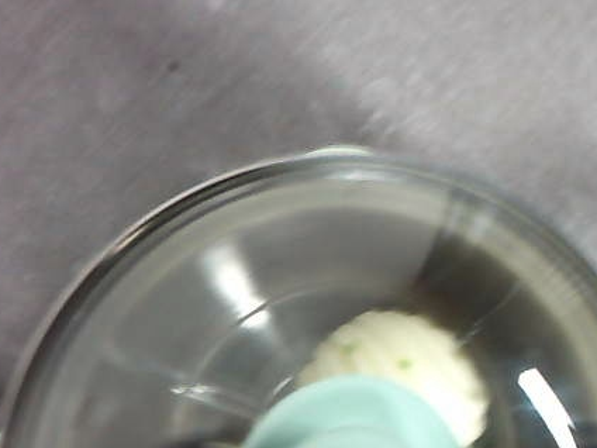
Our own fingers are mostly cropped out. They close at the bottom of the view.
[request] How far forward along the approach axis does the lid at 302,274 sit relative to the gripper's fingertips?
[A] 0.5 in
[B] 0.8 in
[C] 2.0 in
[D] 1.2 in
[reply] C
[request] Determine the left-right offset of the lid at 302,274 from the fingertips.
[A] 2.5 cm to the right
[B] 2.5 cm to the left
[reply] B
